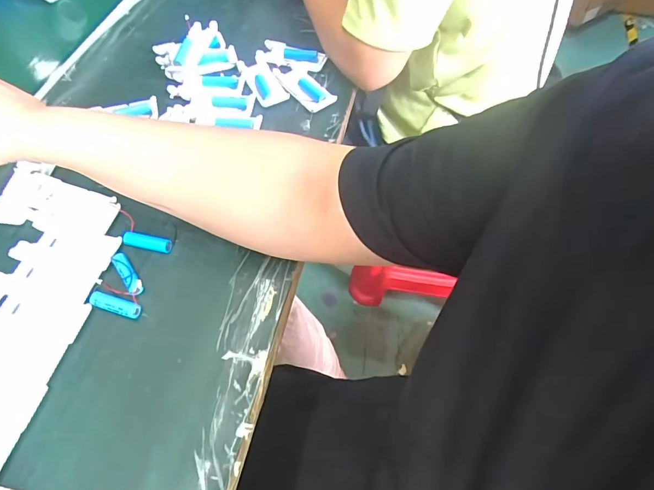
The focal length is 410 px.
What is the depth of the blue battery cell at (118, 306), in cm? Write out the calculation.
Edges: (89, 296), (141, 313)
Physical size ≈ 5.3 cm
Size in the image = √((141 - 89)² + (313 - 296)²) = 55 px
Distance from the camera = focal length · physical size / size in the image = 410 · 5.3 / 55 = 39.5 cm
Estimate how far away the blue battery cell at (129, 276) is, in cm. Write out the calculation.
Edges: (115, 253), (139, 295)
Physical size ≈ 4.9 cm
Size in the image = √((139 - 115)² + (295 - 253)²) = 48 px
Distance from the camera = focal length · physical size / size in the image = 410 · 4.9 / 48 = 41.9 cm
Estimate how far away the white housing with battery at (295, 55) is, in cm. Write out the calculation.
Edges: (258, 50), (324, 63)
Physical size ≈ 10.1 cm
Size in the image = √((324 - 258)² + (63 - 50)²) = 67 px
Distance from the camera = focal length · physical size / size in the image = 410 · 10.1 / 67 = 61.8 cm
